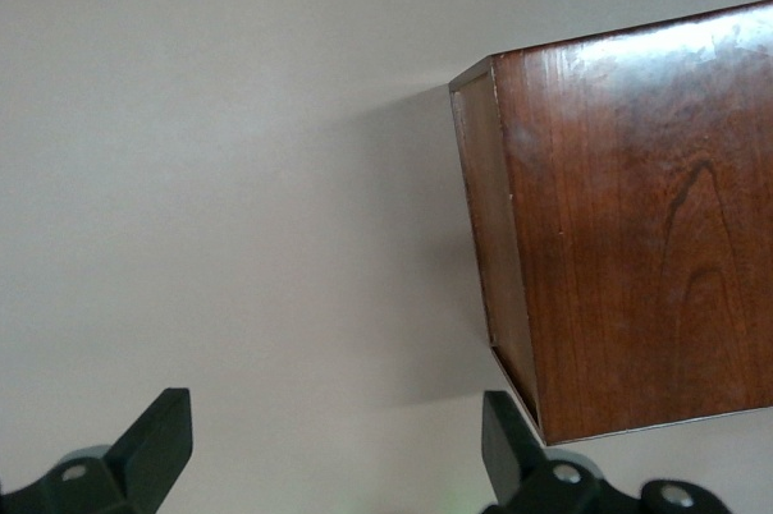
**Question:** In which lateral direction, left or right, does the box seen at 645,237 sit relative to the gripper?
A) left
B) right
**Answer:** B

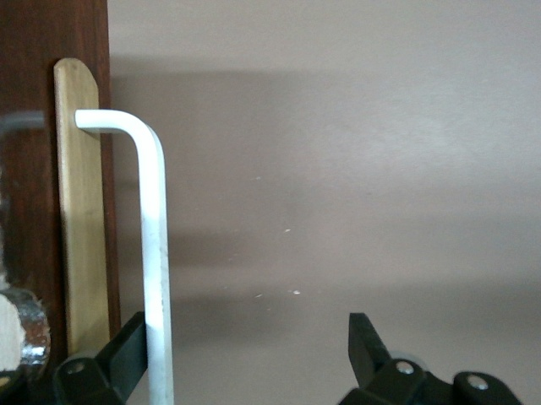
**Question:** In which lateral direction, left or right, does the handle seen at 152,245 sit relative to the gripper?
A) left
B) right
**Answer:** A

